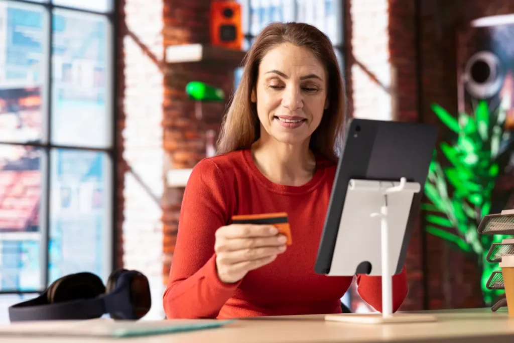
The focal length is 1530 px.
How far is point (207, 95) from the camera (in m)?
5.190
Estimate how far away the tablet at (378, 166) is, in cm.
219.2
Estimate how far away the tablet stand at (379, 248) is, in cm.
219.4
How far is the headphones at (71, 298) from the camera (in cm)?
230.1
